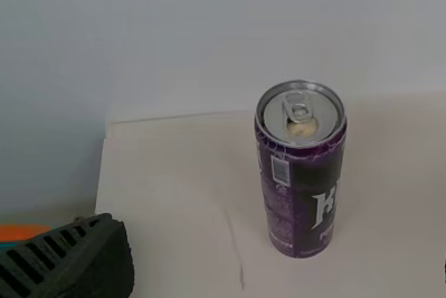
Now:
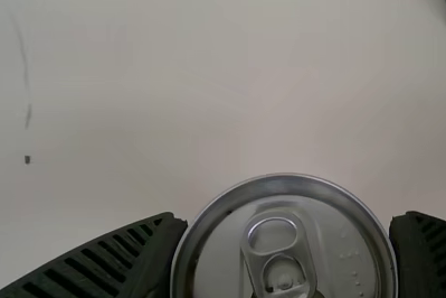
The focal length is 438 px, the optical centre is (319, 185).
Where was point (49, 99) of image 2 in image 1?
[257, 260]
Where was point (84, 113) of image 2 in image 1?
[289, 271]
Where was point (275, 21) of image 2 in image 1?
[433, 174]
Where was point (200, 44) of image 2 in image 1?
[375, 199]
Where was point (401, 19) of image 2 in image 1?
out of view
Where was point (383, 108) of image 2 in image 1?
out of view
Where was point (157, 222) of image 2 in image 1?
on the gripper
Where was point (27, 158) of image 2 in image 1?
out of view
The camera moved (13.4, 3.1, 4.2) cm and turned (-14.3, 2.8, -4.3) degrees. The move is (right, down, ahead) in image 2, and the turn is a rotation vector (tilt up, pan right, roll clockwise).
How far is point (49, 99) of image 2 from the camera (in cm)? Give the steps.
In image 1: (257, 260)
Lens distortion: small
With the camera's turn undone = (257, 260) rotated by (14.3, -2.8, 4.3) degrees = (234, 144)
Parallax in x = 234 - 49 = 185 px
Pixels from centre = 234 - 319 = -85 px
Depth = (focal length * move right - pixels from centre * move ahead) / parallax = (438 * 13.4 - (-85) * 4.2) / 185 = (5869.2 - (-357)) / 185 = 6226.2 / 185 = 33.7 cm
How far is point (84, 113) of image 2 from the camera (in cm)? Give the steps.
In image 1: (289, 271)
Lens distortion: small
With the camera's turn undone = (289, 271) rotated by (14.3, -2.8, 4.3) degrees = (266, 158)
Parallax in x = 266 - 84 = 182 px
Pixels from centre = 266 - 319 = -53 px
Depth = (focal length * move right - pixels from centre * move ahead) / parallax = (438 * 13.4 - (-53) * 4.2) / 182 = (5869.2 - (-222.6)) / 182 = 6091.8 / 182 = 33.5 cm
